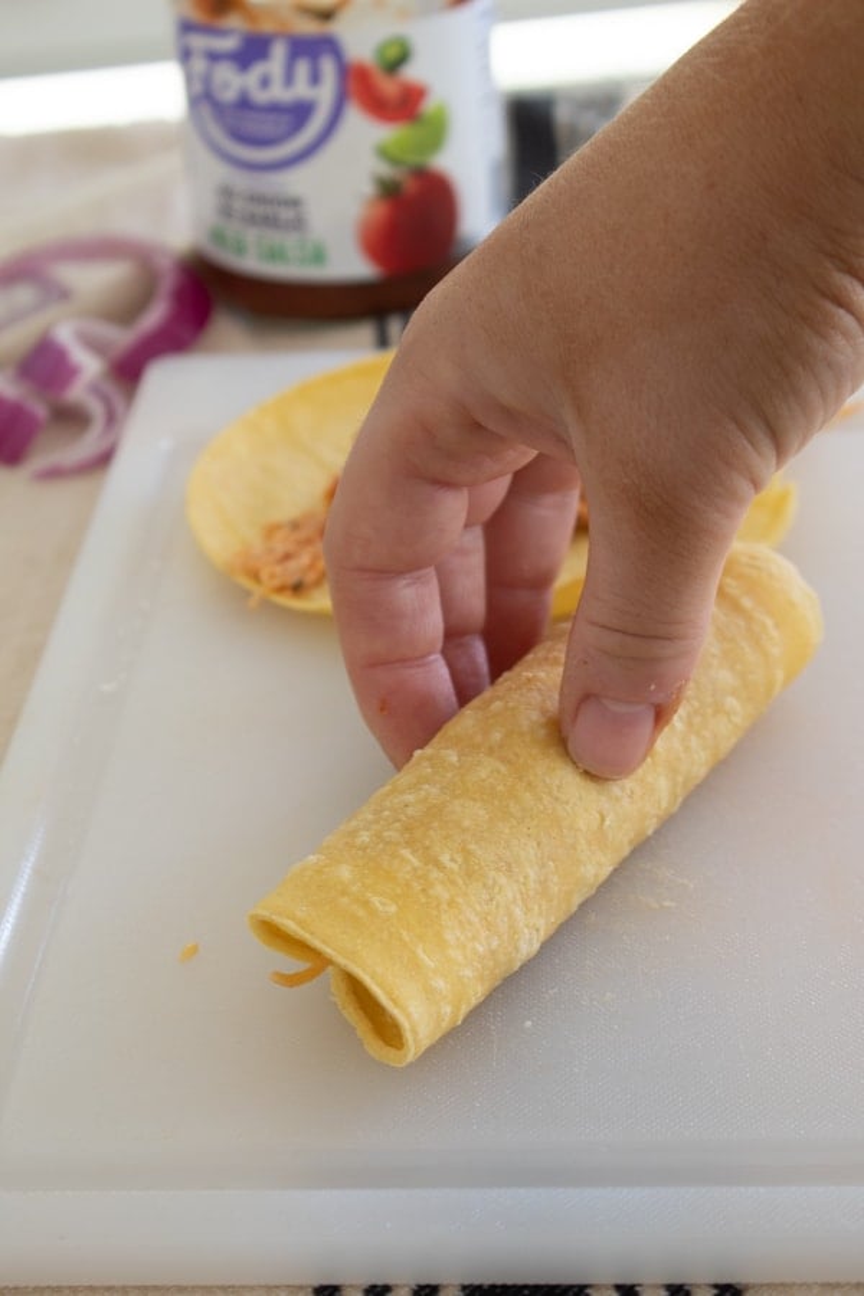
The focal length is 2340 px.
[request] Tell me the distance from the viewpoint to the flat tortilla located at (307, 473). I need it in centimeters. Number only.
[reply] 58.0
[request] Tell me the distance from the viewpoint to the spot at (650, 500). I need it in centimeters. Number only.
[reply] 39.4
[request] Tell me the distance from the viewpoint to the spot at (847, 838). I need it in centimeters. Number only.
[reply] 46.8
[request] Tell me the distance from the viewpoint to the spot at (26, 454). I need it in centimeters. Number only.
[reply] 63.4
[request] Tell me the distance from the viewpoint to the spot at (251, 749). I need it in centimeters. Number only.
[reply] 50.1
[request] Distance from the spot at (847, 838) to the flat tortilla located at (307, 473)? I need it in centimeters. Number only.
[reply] 17.9
